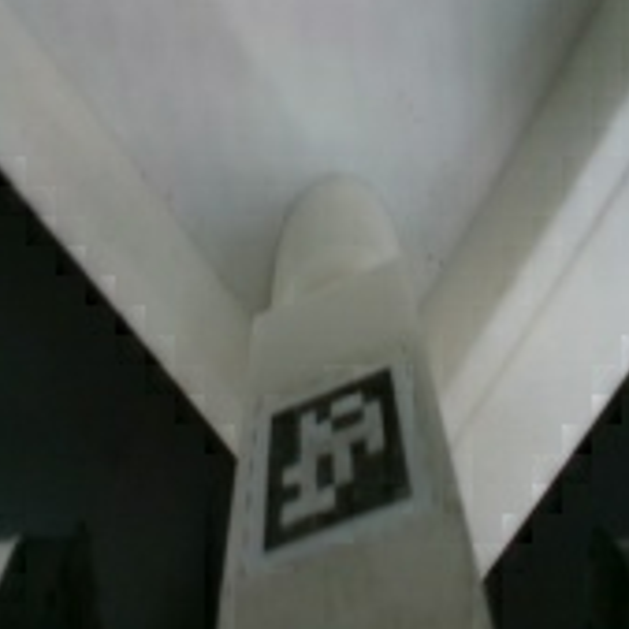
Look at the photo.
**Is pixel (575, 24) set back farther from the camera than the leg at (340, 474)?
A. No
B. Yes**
B

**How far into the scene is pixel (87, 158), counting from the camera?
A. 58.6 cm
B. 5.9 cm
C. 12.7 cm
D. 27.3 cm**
C

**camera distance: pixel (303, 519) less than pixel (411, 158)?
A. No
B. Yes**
B

